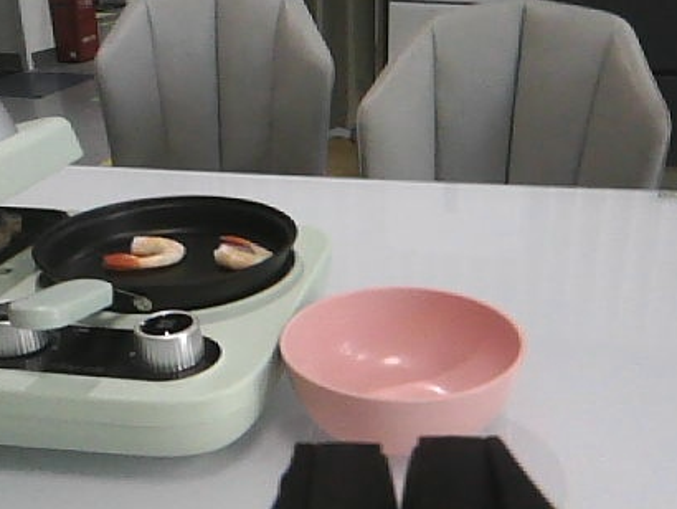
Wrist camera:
Looking through the camera, the point at [357, 189] is about 89 cm away.
In camera coordinates, the point at [651, 346] has a depth of 55 cm.
A straight line from the point at [626, 237] to the point at [357, 189] would be 29 cm long.
The point at [322, 437] appears at a camera distance of 45 cm.
Ranking the point at [626, 237] and the point at [302, 281] by depth, the farther comes out as the point at [626, 237].
Looking through the camera, the point at [144, 4] is about 175 cm away.
